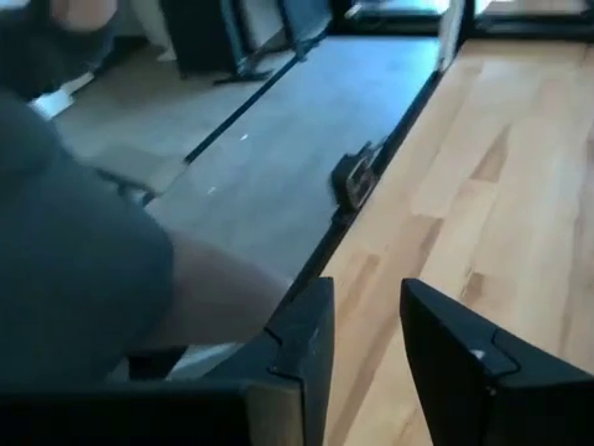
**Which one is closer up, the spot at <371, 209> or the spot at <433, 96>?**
the spot at <371, 209>

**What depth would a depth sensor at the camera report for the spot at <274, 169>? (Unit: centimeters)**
192.6 cm

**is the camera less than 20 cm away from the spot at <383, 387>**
no

